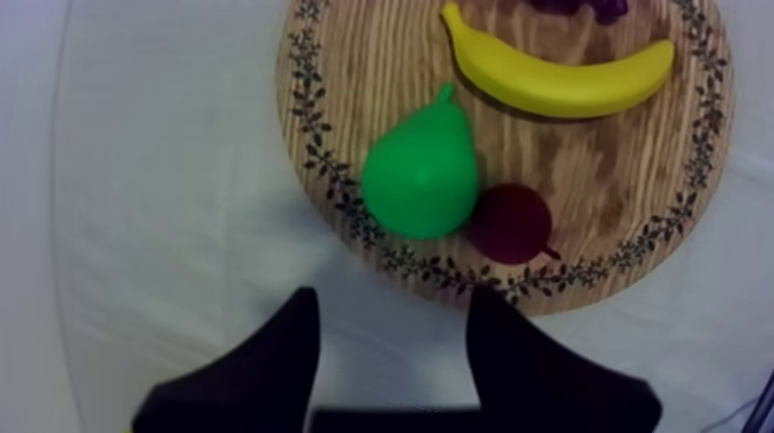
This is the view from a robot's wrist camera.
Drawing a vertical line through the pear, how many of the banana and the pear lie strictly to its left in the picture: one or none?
None
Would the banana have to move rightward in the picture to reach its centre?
No
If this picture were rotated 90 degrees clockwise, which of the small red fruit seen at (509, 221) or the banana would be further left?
The small red fruit
